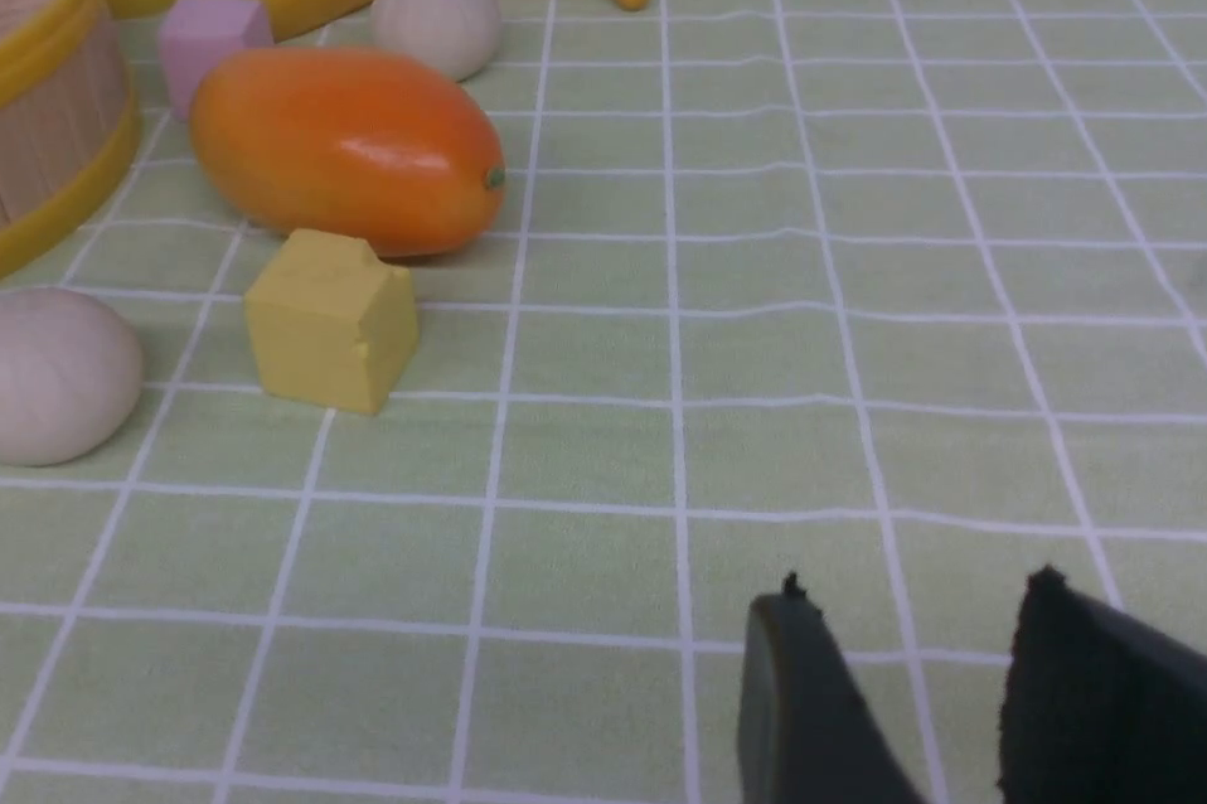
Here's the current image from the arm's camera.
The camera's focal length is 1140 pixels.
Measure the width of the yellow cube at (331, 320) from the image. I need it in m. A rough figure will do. The yellow cube at (331, 320) measures 0.05 m across.
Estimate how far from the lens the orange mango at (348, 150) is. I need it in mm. The orange mango at (348, 150) appears at a camera distance of 338 mm.
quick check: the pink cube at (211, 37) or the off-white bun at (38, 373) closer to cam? Comparing the pink cube at (211, 37) and the off-white bun at (38, 373), the smaller distance from the camera belongs to the off-white bun.
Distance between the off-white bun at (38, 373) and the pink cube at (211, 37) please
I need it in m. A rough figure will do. The distance from the off-white bun at (38, 373) to the pink cube at (211, 37) is 0.18 m.
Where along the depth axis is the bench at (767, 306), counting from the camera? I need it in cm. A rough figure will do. In camera coordinates, the bench at (767, 306) has a depth of 34 cm.
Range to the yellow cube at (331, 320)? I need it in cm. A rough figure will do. The yellow cube at (331, 320) has a depth from the camera of 30 cm.
